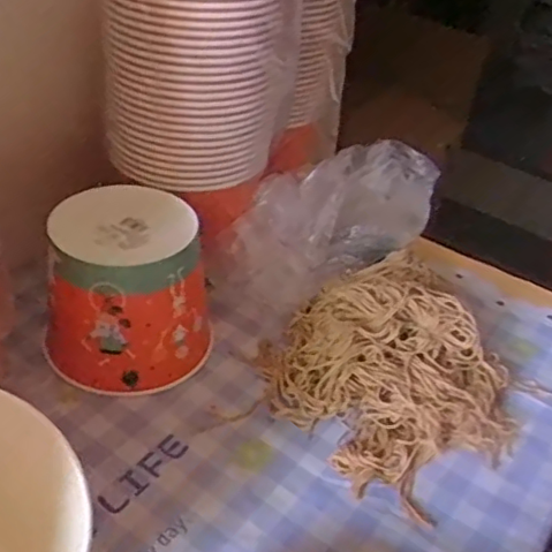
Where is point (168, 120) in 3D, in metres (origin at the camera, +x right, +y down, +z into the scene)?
(-0.102, -0.148, 0.636)

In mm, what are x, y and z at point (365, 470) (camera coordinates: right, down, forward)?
(74, 160, 559)

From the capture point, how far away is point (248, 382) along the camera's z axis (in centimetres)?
65.4

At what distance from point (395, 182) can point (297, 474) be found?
420mm

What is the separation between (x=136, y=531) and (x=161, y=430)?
0.327 feet

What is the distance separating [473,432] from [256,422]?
0.193 meters

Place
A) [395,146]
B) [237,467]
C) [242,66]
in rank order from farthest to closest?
[395,146]
[242,66]
[237,467]

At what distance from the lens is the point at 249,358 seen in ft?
2.237

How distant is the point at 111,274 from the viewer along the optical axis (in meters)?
0.549

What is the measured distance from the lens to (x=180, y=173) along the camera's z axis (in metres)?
0.672

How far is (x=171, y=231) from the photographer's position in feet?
1.953

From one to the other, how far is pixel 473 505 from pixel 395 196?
39.6cm

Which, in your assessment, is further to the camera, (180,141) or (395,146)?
(395,146)

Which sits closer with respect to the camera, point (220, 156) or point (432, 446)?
point (432, 446)

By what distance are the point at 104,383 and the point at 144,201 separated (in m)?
0.174

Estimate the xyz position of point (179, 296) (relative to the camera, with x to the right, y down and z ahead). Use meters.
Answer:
(-0.085, 0.018, 0.588)

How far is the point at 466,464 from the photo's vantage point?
604 mm

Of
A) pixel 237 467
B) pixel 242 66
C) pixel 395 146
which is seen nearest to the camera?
pixel 237 467

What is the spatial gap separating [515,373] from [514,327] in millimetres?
83

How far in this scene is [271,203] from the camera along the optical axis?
693 mm

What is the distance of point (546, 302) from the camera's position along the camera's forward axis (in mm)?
835

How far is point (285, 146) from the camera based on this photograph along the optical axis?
821 mm

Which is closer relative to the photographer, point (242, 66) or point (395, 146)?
point (242, 66)
